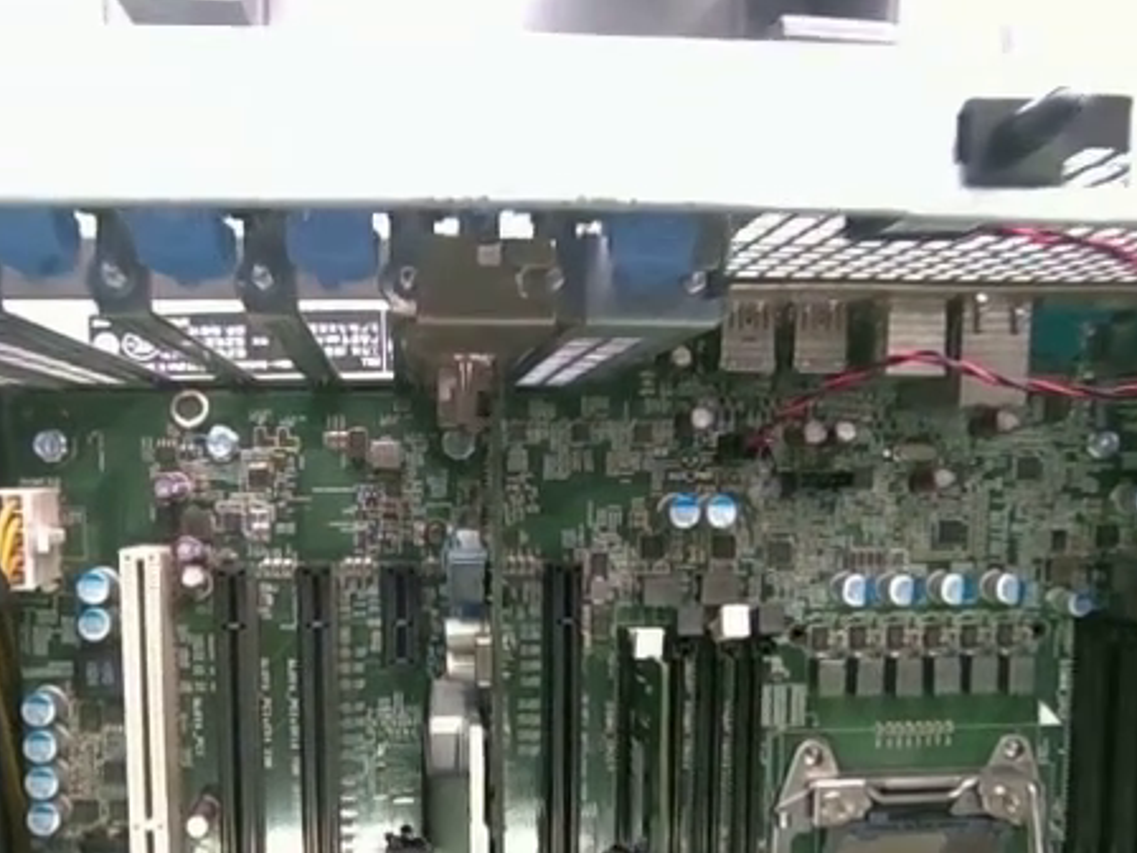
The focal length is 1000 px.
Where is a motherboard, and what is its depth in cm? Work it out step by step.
Pixel: (788, 602)
Edges: (31, 806), (1071, 670)
Size in pixels = sqrt((1071 - 31)**2 + (806 - 670)**2) = 1049 px
Real size ~ 27.2 cm
Depth = focal length * real size / size in pixels = 1000 * 27.2 / 1049 = 25.9 cm
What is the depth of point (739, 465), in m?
0.256
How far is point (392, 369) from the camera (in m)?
0.225
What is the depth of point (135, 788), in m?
0.239
